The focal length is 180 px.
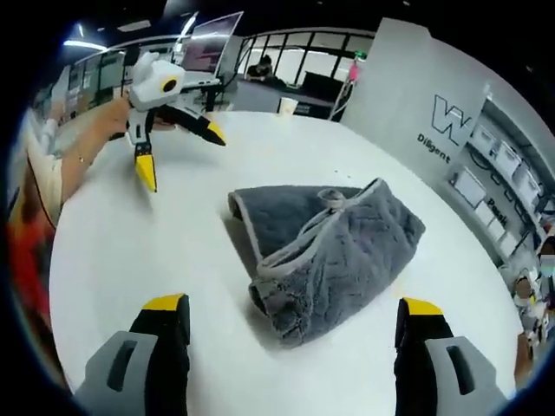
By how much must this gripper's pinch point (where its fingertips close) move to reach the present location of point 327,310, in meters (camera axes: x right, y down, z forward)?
(0.022, 0.024, 0.008)

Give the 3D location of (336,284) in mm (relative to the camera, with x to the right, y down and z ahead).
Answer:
(42, 60, 149)

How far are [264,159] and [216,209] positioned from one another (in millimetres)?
181

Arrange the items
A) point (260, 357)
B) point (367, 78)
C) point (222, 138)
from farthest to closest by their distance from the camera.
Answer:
point (367, 78), point (222, 138), point (260, 357)

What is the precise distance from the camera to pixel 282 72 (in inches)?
145.16

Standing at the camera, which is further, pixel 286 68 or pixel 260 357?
pixel 286 68

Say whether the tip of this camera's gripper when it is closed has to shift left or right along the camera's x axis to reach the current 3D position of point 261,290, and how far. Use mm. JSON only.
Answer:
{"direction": "left", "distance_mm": 30}

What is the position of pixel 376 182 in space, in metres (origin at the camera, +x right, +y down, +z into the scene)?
(0.123, -0.046, 0.229)

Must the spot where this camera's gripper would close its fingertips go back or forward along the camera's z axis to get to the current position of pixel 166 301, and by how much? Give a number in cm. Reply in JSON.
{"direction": "back", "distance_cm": 4.6}

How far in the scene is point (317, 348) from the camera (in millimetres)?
143

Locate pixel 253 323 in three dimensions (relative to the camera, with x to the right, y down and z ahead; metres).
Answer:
(-0.032, 0.101, 0.148)

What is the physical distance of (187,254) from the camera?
17.9 centimetres

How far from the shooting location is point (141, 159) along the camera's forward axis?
0.534 ft

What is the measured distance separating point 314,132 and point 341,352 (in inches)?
26.81

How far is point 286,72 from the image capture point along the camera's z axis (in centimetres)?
360.0

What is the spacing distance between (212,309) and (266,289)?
0.07m

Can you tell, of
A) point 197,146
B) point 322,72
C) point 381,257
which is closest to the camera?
point 381,257

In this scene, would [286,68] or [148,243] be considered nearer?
[148,243]

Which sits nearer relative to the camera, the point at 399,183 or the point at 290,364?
the point at 290,364

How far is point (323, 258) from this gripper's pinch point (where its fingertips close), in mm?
36

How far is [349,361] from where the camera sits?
0.444ft

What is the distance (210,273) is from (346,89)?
9.104 feet

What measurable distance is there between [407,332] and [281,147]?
0.45 m

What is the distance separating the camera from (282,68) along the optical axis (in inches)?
143.34

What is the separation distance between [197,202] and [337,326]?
0.782ft

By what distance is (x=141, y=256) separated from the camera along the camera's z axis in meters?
0.15

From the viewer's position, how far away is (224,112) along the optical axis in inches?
22.93
